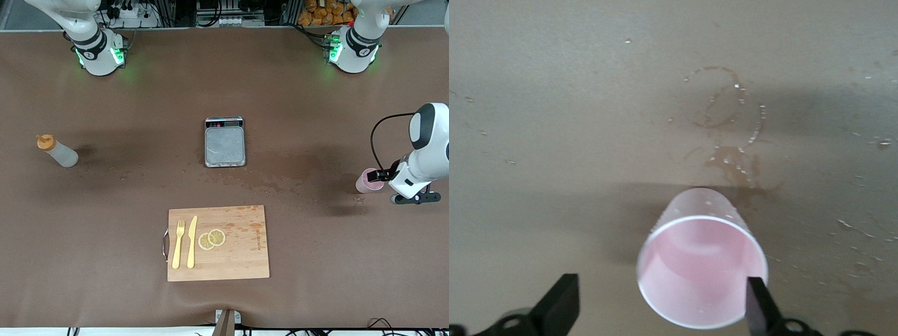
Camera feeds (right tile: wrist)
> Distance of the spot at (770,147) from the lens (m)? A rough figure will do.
0.24 meters.
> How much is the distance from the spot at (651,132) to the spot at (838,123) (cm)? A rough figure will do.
14 centimeters.
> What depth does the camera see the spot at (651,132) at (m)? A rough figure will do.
0.24 meters.
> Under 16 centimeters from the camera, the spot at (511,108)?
Nope.
